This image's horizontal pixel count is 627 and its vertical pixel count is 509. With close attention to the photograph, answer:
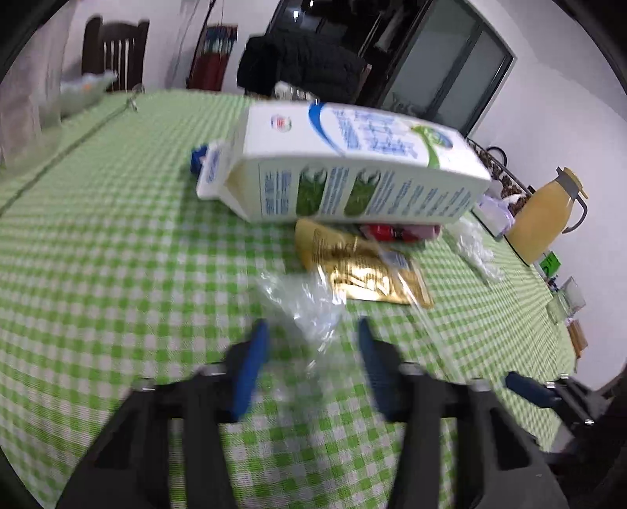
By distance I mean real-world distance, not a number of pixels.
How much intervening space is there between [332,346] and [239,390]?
0.083 metres

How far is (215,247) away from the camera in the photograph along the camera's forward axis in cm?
15.6

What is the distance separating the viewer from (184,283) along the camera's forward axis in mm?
130

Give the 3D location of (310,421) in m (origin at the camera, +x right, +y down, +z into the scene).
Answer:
(-0.001, 0.082, 0.105)

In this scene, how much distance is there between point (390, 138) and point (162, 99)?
448 mm

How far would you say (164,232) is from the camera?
0.146 m

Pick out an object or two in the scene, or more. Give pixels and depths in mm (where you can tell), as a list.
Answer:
- toppled milk carton [353,165]: 140 mm
- yellow jug [545,219]
- green-checked desk [118,235]: 128 mm
- crumpled clear plastic wrapper [302,302]
- gold foil packet [365,270]: 188 mm

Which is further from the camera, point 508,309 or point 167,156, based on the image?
point 508,309

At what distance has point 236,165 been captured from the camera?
5.18 inches

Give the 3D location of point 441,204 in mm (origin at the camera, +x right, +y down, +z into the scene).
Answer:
(110, -50, 179)

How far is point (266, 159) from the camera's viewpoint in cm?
12.9

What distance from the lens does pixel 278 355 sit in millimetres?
125

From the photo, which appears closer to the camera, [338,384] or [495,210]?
[338,384]

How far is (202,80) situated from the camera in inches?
39.16

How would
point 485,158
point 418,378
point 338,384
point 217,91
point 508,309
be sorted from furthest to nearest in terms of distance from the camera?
1. point 485,158
2. point 217,91
3. point 508,309
4. point 338,384
5. point 418,378

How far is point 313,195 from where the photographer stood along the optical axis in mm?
161

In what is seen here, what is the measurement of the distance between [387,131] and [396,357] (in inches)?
5.80

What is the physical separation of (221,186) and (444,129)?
0.655 feet
